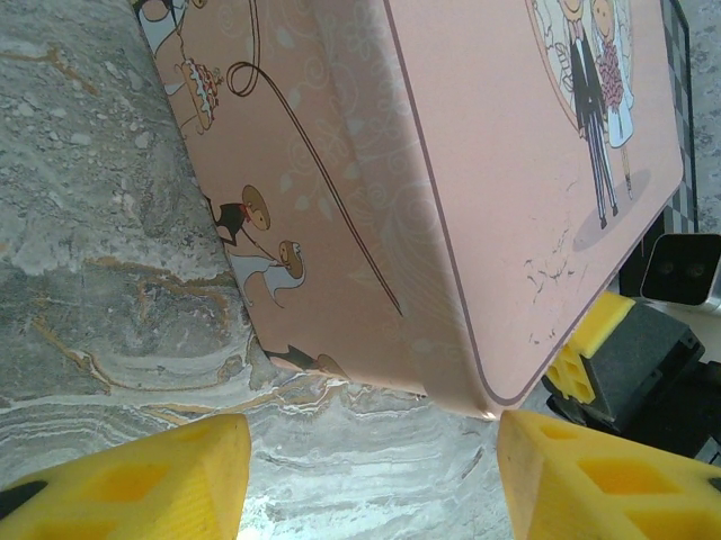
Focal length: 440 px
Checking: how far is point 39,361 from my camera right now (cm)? Depth: 10.7 centimeters.
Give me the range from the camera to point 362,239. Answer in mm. Roughly 97 millimeters.
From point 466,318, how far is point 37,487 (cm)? I'd say 7.5 centimeters.
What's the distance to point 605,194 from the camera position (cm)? I'd estimate 14.8 centimeters.
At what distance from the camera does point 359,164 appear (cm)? Roughly 8.8 centimeters from the viewpoint.
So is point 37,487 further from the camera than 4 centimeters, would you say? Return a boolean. true
